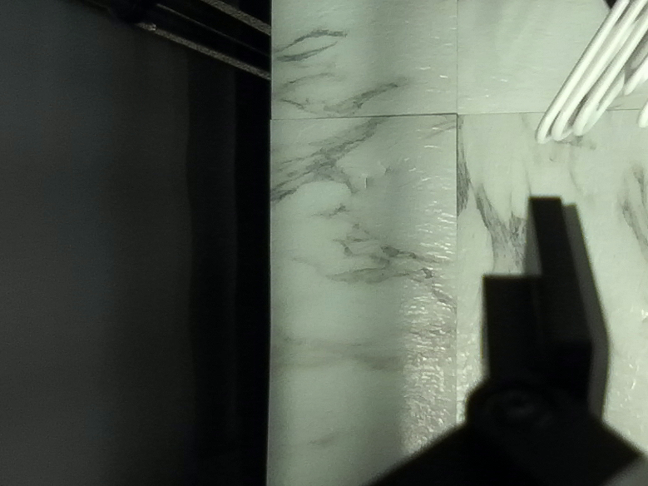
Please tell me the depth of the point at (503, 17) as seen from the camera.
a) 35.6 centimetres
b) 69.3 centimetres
b)
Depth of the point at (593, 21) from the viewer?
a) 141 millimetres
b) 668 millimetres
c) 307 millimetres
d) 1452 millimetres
b)
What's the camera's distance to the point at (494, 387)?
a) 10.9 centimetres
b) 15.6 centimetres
a)
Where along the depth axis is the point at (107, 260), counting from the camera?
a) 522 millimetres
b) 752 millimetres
b)
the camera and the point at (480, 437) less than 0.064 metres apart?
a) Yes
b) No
b)
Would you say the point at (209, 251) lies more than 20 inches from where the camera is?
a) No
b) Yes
b)
